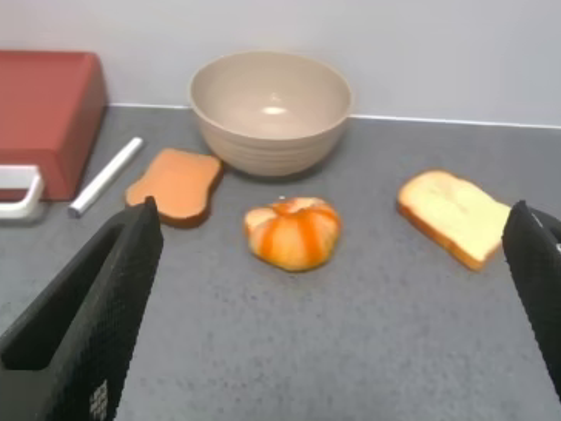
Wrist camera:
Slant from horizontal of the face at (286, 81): 64 deg
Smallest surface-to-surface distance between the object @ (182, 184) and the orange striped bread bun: 0.043 metres
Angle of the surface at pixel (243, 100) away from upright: 37 deg
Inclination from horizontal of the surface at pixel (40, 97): 1 deg
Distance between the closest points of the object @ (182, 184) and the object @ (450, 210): 0.214 metres
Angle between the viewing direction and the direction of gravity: 46 deg
